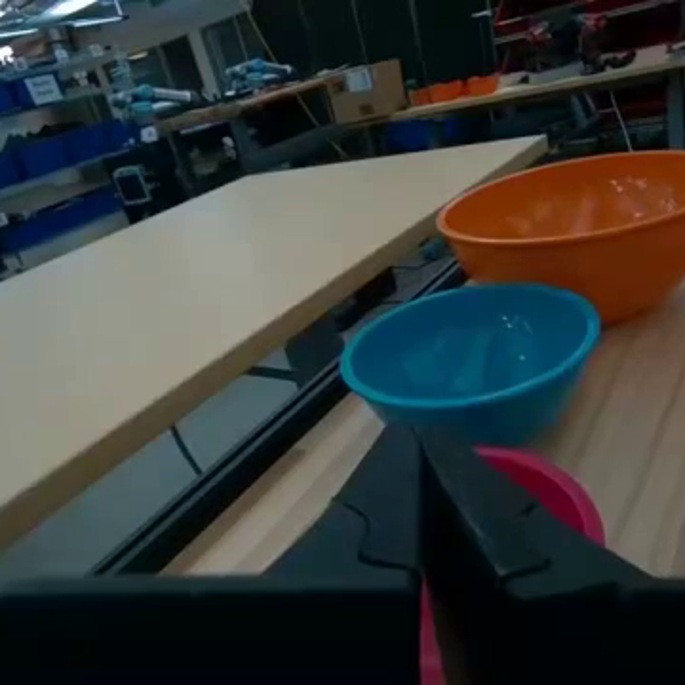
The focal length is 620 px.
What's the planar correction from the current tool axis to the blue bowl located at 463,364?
4.6 cm right, then 9.7 cm down
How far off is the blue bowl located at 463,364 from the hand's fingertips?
about 31.1 cm
